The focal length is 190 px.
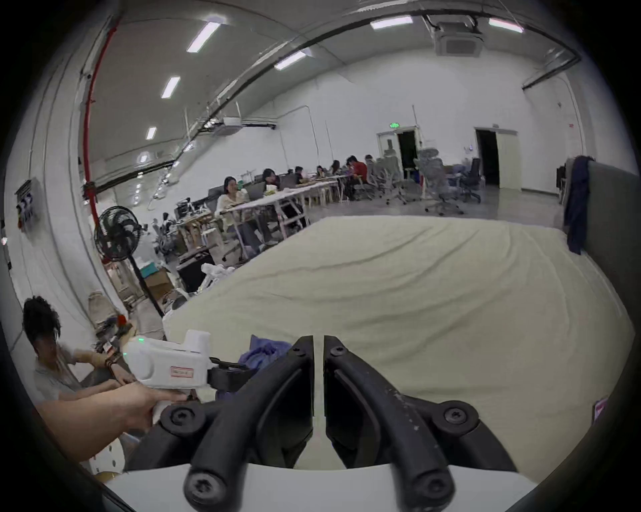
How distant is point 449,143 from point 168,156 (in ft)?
37.85

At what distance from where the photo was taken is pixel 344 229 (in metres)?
1.26

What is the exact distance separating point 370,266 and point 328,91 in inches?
332.02

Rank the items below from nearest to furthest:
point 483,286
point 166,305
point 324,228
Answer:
point 483,286 → point 324,228 → point 166,305

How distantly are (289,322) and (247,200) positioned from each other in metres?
1.89

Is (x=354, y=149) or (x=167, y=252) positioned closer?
(x=167, y=252)

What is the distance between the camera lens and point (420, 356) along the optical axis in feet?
1.13

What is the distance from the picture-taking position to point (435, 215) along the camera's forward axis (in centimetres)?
266.7

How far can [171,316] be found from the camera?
26.29 inches

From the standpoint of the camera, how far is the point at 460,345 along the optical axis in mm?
326

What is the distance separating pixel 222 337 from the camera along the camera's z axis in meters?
0.52

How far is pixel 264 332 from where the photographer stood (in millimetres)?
518

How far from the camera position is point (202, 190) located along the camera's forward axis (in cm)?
731.3

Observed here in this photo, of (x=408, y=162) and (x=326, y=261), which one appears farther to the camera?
(x=408, y=162)

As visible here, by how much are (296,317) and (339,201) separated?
523.6cm

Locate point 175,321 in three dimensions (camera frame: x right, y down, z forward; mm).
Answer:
(-617, 279, 621)

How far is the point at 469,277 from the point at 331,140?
8.00 metres

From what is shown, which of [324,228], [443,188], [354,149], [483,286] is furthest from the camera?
[354,149]

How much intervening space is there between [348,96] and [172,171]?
8.02 m

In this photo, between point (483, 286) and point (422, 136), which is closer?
point (483, 286)

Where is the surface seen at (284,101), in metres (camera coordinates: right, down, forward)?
(-1.703, -7.289, 6.884)

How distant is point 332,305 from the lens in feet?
1.89

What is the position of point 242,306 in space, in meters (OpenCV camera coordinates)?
(-0.296, 0.189, 0.660)
